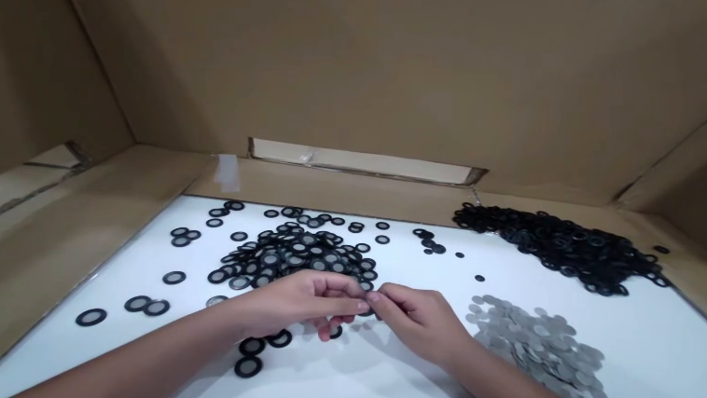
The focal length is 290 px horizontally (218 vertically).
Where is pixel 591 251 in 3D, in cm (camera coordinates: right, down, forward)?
(38.9, 11.3, 45.1)

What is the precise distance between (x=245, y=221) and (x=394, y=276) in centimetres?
25.7

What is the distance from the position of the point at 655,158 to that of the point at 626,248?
0.288 metres

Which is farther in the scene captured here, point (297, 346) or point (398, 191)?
point (398, 191)

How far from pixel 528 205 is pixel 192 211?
64.7 cm

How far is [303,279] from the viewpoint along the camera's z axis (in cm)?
27.2

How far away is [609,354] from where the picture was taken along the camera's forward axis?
0.310m

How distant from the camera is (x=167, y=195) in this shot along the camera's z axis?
503 mm

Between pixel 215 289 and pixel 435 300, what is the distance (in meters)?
0.259

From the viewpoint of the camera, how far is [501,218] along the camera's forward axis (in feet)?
1.733

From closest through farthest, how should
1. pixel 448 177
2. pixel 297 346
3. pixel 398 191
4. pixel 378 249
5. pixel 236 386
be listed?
pixel 236 386
pixel 297 346
pixel 378 249
pixel 398 191
pixel 448 177

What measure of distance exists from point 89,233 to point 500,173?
2.334 ft

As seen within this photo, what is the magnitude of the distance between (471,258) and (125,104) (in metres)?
0.718

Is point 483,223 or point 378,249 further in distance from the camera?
point 483,223

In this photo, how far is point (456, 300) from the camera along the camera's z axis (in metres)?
0.361

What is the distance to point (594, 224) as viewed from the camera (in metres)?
0.576

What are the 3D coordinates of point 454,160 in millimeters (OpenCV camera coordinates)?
(207, -102, 612)

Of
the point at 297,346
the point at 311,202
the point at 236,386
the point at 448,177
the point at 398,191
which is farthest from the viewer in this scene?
the point at 448,177

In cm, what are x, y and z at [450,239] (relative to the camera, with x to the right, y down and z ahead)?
(16.5, 9.1, 48.2)

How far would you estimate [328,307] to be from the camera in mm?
245

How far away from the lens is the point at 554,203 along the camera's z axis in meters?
0.643

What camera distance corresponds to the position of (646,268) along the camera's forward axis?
0.464 metres

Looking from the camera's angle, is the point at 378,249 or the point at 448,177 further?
the point at 448,177
